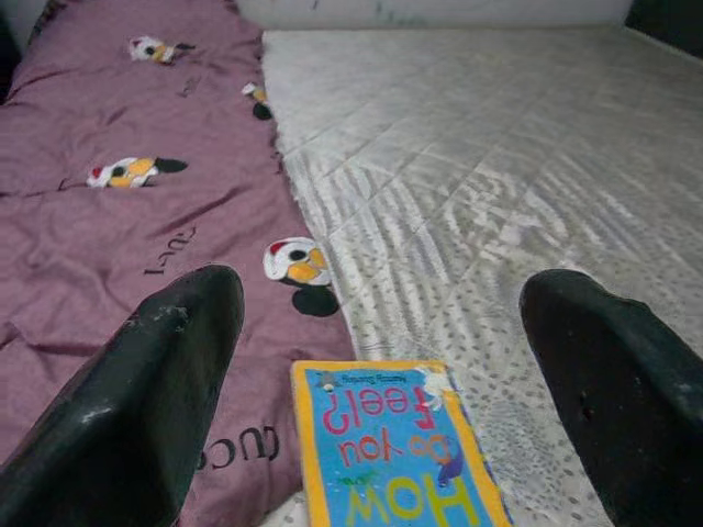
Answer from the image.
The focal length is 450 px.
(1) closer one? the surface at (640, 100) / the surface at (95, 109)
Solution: the surface at (95, 109)
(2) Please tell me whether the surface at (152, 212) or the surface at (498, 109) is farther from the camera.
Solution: the surface at (498, 109)
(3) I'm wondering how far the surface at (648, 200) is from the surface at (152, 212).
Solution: about 75.3 cm
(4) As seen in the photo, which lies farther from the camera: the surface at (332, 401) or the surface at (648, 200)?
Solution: the surface at (648, 200)
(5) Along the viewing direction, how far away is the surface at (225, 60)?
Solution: about 96.4 cm
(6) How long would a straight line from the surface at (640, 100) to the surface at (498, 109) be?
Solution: about 36.9 cm
